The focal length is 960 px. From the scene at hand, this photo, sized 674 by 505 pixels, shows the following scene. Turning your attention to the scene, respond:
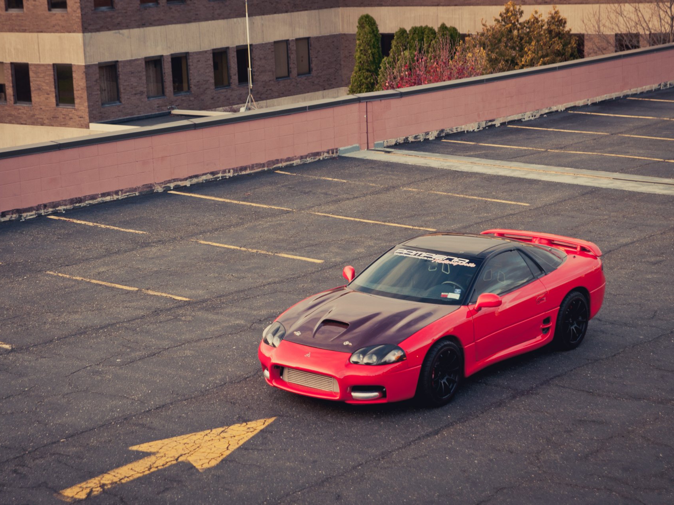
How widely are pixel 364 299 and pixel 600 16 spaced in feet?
115

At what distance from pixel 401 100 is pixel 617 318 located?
44.2 feet

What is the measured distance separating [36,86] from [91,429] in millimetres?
33990

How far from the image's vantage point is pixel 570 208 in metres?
17.5

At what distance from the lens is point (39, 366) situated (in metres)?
10.6

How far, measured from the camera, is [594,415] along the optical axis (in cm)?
899

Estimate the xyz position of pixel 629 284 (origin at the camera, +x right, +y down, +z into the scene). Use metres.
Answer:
(3.94, 0.44, 13.02)

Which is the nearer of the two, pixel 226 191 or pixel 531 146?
pixel 226 191

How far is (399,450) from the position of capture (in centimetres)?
829

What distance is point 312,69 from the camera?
161ft

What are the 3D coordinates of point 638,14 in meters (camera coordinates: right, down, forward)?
(12.55, -9.90, 40.12)

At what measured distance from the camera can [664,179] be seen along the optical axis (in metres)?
19.6

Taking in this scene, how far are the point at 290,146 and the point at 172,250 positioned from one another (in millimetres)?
7392

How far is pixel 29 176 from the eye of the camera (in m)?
18.3

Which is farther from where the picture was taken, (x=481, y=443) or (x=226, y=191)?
(x=226, y=191)

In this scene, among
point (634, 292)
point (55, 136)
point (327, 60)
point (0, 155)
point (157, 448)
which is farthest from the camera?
point (327, 60)

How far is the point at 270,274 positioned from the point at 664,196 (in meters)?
8.39

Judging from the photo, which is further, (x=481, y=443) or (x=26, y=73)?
(x=26, y=73)

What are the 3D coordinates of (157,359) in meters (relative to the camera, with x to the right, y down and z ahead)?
(-1.99, 1.20, 10.67)

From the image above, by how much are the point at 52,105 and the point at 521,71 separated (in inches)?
839

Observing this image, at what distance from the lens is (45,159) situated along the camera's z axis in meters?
18.5

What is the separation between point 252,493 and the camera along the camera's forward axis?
757cm

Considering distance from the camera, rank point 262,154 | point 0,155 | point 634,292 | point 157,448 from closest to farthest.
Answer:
point 157,448 → point 634,292 → point 0,155 → point 262,154
